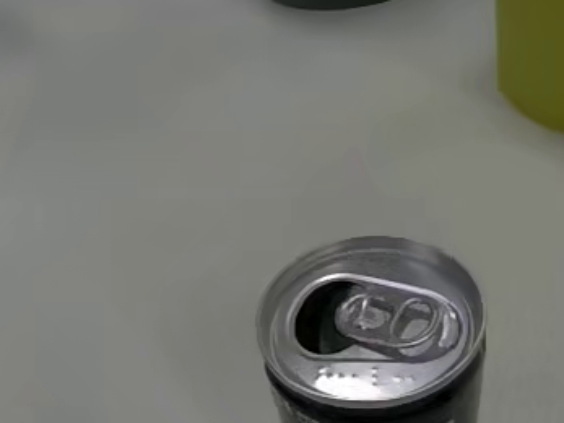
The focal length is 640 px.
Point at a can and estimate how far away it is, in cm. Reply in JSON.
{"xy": [373, 409], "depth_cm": 13.0}
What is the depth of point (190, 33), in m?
0.53
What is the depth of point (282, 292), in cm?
15.6
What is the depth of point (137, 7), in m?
0.59
